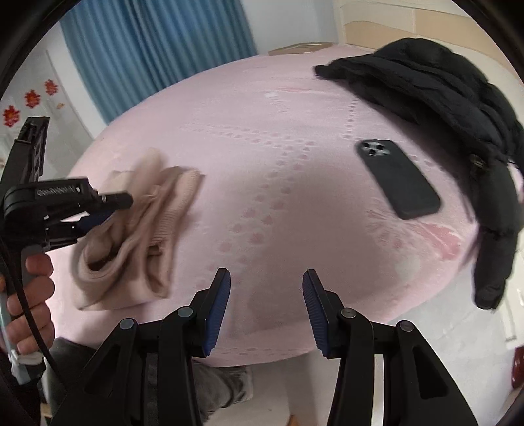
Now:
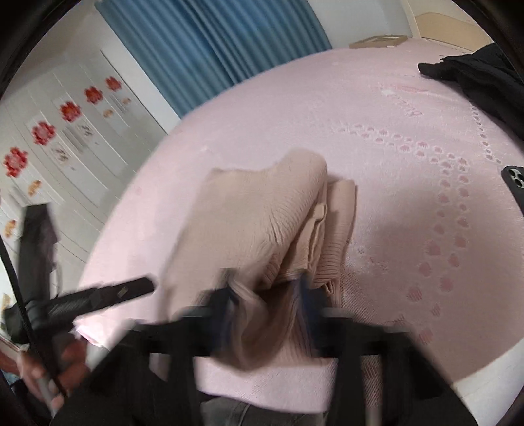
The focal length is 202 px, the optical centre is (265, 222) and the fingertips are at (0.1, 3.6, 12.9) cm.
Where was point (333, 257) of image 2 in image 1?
[165, 223]
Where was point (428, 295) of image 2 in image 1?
[237, 247]
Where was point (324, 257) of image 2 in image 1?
[159, 224]
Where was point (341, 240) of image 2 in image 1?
[175, 212]
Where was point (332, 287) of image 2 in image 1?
[163, 245]
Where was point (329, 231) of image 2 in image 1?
[167, 206]
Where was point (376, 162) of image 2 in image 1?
[226, 154]
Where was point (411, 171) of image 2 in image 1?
[253, 157]
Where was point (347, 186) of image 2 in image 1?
[189, 174]
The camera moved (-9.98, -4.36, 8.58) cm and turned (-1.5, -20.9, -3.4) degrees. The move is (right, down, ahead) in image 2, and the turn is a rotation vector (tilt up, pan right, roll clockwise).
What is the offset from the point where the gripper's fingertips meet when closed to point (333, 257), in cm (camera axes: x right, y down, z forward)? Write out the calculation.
In image 1: (165, 223)
Lens distortion: too large to triangulate
Depth by eye ~ 18.6 cm
Right of the camera ~ 6.5 cm
Down from the camera ~ 3.4 cm
Offset = (right, down, depth) - fingertips = (6.5, 3.4, 18.6) - (0.1, 3.6, 12.9) = (6.4, -0.2, 5.7) cm
Would the fingertips close on that exact spot? no
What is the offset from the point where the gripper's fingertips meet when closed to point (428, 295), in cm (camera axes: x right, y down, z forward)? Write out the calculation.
In image 1: (237, 247)
Lens distortion: too large to triangulate
Depth by eye ~ 12.8 cm
Right of the camera ~ 14.7 cm
Down from the camera ~ 6.6 cm
Offset = (right, down, depth) - fingertips = (14.7, 6.6, 12.8) - (0.1, 3.6, 12.9) = (14.6, 3.0, -0.1) cm
Would the fingertips close on that exact spot? no
